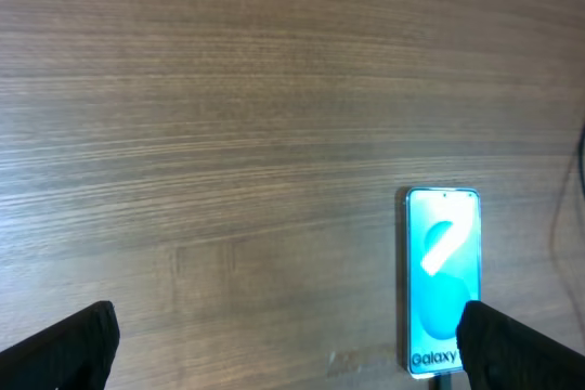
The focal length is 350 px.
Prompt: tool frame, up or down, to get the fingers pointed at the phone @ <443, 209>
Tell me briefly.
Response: Move the gripper down.

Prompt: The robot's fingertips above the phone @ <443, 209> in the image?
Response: No.

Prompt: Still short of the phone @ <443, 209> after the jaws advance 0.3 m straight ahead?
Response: No.

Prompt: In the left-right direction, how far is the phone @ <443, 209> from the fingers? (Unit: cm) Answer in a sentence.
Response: In the left-right direction, the phone @ <443, 209> is displaced from the claw by 12.4 cm to the right.

